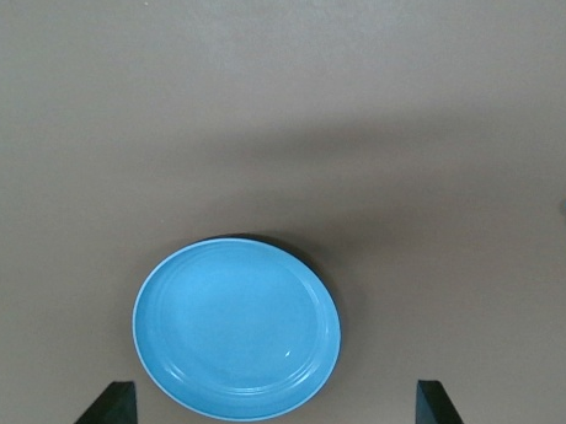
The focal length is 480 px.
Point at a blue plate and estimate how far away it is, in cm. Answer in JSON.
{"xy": [236, 322], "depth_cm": 47.0}
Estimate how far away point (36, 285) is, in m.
0.47
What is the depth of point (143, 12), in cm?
39.1
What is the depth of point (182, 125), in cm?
41.9
